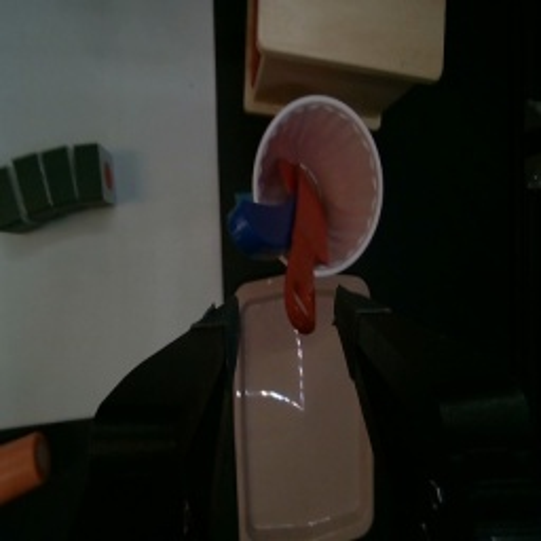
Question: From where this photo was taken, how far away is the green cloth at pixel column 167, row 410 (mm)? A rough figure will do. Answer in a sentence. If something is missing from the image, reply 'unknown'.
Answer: unknown

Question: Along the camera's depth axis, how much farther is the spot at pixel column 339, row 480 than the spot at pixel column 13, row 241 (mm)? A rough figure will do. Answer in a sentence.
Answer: In this image, the spot at pixel column 339, row 480 is behind the spot at pixel column 13, row 241 by roughly 57 mm.

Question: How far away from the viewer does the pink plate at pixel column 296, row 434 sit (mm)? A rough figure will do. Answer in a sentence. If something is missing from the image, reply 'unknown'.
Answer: The pink plate at pixel column 296, row 434 is at a depth of 343 mm.

